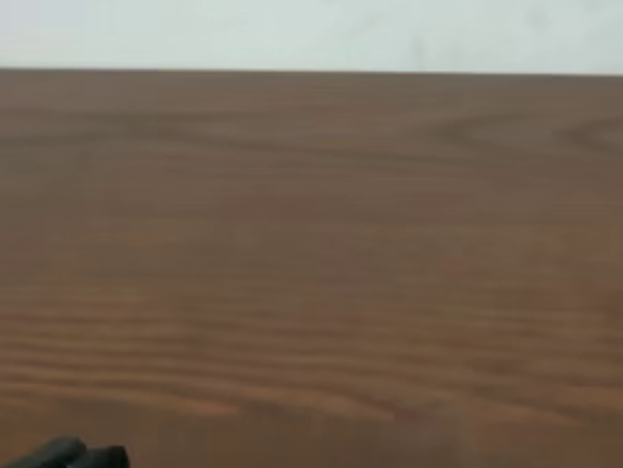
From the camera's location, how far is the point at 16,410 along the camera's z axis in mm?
361

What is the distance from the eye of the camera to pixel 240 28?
625 millimetres

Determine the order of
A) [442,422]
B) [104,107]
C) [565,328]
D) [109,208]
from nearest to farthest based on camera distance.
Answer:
[442,422] → [565,328] → [109,208] → [104,107]

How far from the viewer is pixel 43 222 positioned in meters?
0.484

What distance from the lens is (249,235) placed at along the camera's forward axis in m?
0.447

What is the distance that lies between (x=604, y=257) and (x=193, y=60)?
0.379 meters

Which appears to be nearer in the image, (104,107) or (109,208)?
(109,208)

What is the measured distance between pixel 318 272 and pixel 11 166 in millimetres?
239

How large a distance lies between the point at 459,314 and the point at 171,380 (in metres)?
0.129

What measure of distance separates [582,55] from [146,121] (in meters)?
0.318

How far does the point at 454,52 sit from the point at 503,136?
0.116m

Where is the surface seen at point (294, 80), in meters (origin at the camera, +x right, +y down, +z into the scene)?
(-0.011, -0.117, 0.617)

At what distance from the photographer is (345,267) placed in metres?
0.413

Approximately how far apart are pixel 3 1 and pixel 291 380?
44.5cm

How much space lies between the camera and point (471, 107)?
548mm

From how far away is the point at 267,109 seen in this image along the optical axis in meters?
0.575

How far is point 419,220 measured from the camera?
0.441 meters

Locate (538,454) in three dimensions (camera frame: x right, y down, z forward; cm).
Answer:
(8.7, 8.5, 30.0)

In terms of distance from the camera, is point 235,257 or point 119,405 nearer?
point 119,405

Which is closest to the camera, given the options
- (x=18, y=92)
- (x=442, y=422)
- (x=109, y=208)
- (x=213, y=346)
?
(x=442, y=422)

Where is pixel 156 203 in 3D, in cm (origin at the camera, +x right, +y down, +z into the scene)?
(-8.6, -1.8, 48.8)

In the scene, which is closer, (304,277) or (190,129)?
(304,277)

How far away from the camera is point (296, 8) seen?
0.605 metres
